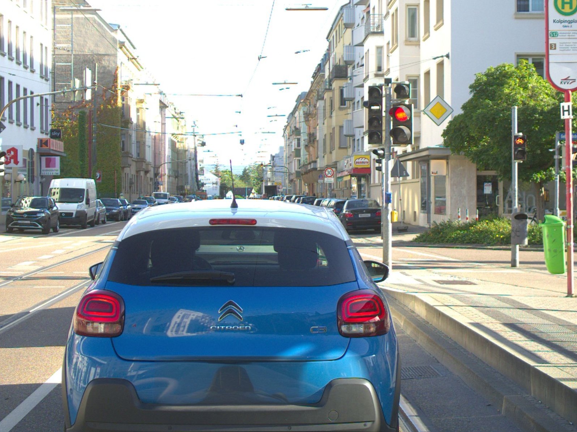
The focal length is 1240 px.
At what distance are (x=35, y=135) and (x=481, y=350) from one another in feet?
189

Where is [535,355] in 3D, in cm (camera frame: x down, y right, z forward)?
(105, 186, 936)

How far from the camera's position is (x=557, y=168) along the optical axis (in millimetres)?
39817

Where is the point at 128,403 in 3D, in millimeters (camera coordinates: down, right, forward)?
(871, -751, 5773)

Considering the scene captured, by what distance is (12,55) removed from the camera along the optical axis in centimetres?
6045

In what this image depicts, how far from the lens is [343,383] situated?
5825 millimetres

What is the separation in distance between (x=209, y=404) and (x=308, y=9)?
43442mm

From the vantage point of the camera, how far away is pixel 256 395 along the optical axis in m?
5.82

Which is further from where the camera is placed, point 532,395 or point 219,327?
point 532,395

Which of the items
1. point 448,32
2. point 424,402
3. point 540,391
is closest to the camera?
point 540,391

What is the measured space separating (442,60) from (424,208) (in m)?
8.61

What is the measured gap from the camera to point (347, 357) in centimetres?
589

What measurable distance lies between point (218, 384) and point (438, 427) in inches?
112

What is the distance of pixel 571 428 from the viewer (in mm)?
7466

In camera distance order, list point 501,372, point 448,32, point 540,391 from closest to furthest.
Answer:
1. point 540,391
2. point 501,372
3. point 448,32

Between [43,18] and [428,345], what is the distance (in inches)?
2332

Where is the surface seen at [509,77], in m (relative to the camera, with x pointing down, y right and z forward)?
(-4.56, 7.29, 40.95)

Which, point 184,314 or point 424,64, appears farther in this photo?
point 424,64

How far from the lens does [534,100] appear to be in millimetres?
38021

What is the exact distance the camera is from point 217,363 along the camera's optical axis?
5806 mm

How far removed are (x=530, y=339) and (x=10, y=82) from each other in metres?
52.2

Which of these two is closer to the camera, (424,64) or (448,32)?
(448,32)

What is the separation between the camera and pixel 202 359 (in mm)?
5834
